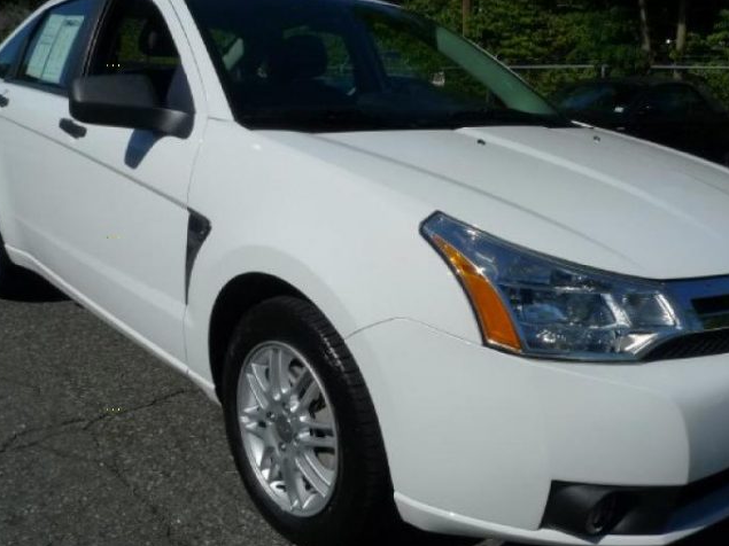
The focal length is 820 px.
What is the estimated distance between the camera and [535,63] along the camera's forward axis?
19.4 meters

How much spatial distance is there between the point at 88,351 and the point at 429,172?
7.74 ft

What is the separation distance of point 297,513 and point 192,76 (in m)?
1.40

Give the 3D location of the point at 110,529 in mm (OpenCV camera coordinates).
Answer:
(-740, 752, 2485)

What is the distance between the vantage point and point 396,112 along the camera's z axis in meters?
2.79

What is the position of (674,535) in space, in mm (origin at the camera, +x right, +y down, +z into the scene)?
(720, 610, 1864)

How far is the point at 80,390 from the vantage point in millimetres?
3498

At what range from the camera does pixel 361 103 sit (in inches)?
110

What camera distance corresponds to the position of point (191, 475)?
2.79 m

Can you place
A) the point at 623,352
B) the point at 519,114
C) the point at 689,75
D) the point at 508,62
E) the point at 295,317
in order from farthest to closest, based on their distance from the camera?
the point at 508,62 → the point at 689,75 → the point at 519,114 → the point at 295,317 → the point at 623,352

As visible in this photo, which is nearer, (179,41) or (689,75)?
(179,41)

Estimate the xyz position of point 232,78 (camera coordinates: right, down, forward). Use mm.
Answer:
(-419, -623, 2628)

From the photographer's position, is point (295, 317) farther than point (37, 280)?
No

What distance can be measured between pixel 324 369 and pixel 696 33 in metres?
20.3

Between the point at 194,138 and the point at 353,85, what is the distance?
0.72 metres

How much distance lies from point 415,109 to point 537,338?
1.34 m

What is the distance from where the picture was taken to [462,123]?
9.30 ft

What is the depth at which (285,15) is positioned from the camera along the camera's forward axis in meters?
3.08

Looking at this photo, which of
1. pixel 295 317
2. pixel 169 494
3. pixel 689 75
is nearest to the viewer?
pixel 295 317

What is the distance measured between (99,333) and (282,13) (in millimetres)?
1931

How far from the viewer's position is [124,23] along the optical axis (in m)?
3.34

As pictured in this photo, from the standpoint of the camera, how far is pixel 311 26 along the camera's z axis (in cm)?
314

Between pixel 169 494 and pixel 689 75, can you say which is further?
pixel 689 75
